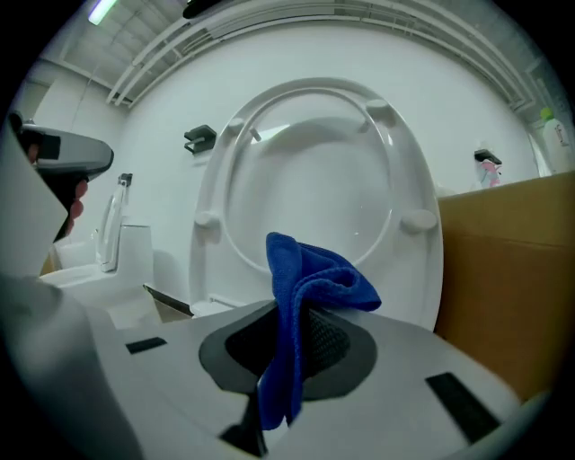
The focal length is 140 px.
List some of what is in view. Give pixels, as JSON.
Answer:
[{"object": "seat ring", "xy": [400, 172]}, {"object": "cloth", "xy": [301, 279]}]

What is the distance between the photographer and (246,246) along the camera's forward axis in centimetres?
24.6

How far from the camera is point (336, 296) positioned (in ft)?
0.306

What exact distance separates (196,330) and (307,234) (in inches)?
7.50

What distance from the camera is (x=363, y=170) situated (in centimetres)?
20.9

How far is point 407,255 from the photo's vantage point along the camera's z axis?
0.161 metres

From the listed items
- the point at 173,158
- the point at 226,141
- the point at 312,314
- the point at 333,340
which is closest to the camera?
the point at 333,340

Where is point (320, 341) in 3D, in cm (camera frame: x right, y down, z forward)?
(1.9, 7.1, 7.2)

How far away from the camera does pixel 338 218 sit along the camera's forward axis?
0.210 metres

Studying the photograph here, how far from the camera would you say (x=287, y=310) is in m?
0.092

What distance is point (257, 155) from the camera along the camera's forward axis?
0.275m

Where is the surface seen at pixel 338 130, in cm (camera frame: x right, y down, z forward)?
(9.7, -20.7, 23.2)

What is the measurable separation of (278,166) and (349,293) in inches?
9.90

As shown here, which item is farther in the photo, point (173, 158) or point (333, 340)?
point (173, 158)

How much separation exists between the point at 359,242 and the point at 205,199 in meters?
0.281

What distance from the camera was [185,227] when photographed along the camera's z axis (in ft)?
2.216

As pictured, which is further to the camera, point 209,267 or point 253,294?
point 209,267

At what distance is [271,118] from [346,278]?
37.9cm
